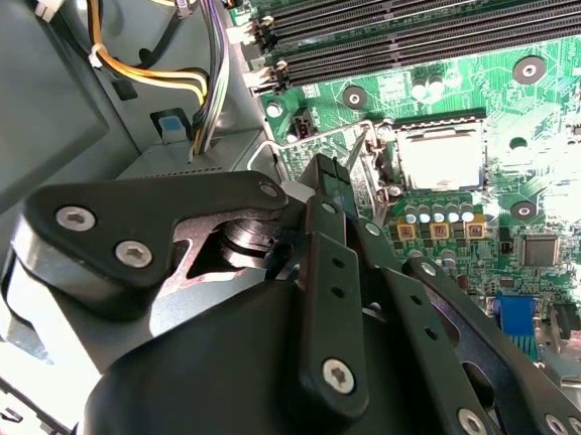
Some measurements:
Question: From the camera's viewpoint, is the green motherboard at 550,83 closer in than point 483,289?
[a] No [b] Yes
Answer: [b]

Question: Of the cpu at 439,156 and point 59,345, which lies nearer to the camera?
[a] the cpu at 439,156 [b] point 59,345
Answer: [b]

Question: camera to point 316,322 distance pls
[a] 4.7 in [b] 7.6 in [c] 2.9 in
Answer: [c]

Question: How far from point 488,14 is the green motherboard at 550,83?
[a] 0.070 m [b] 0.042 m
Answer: [b]

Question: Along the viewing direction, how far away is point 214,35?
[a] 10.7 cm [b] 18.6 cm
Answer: [b]

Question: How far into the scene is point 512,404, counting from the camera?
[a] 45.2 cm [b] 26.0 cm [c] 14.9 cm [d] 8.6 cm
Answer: [d]

